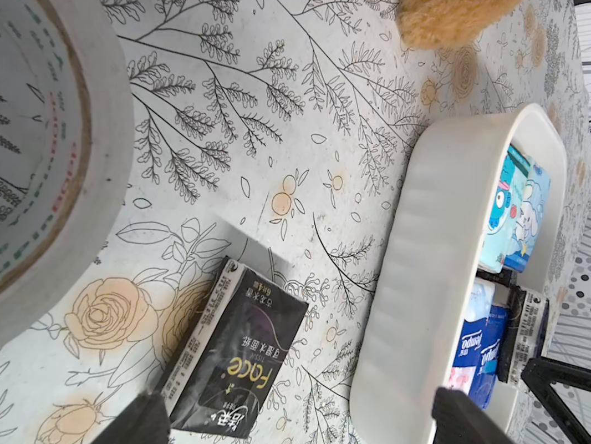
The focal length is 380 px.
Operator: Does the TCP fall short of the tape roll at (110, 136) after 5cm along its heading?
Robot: Nope
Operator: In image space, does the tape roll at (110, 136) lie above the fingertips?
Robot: Yep.
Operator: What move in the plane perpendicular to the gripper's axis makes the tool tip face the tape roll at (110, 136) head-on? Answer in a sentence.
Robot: Translate 4.4cm to the left and 5.9cm up.
